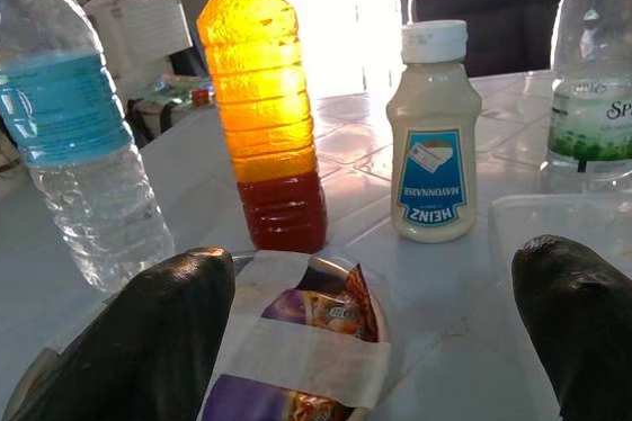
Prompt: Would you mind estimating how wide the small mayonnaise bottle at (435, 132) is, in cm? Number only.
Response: 5.3

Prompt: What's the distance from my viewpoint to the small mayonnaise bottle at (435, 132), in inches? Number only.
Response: 11.3

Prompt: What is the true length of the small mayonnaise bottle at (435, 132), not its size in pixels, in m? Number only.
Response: 0.139

